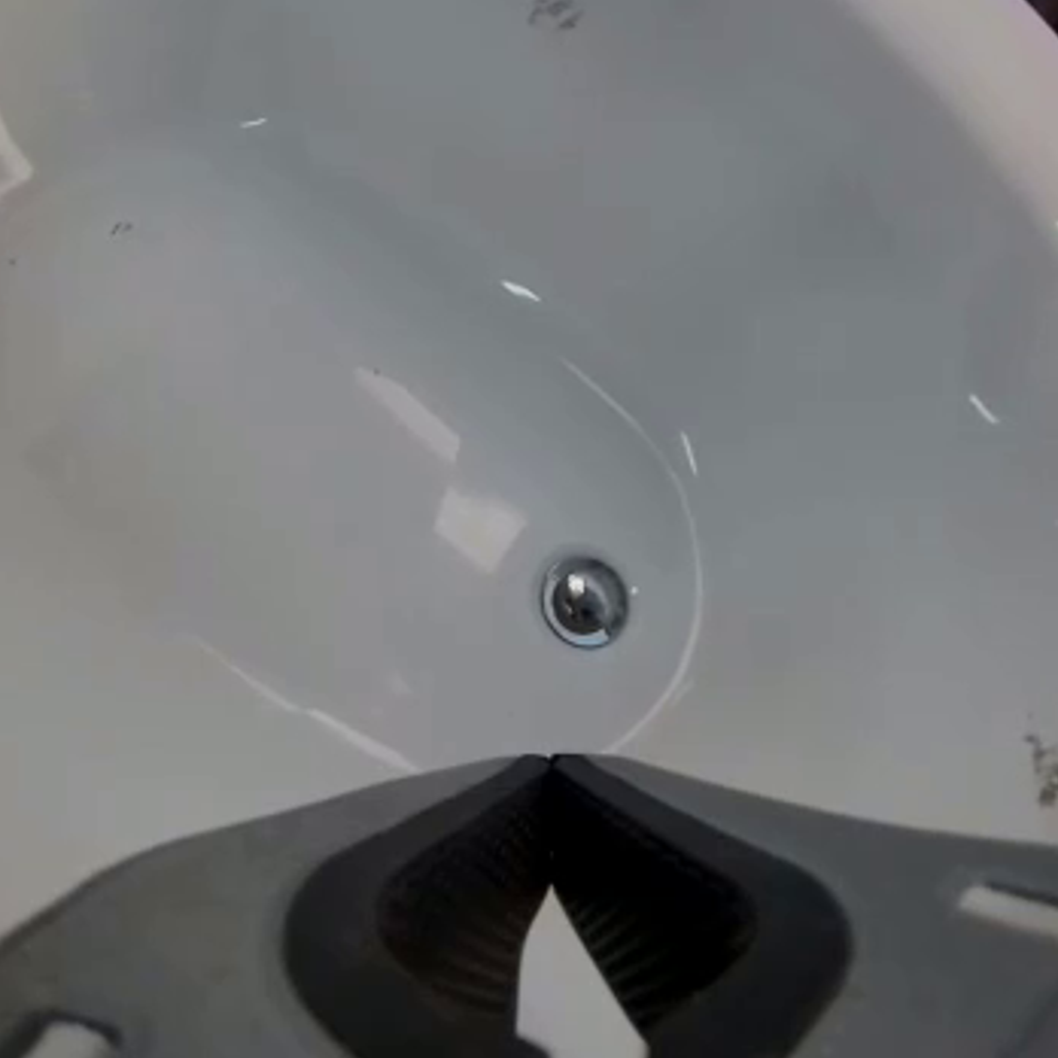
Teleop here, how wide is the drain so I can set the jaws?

6.7 cm

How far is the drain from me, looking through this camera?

34.6 cm

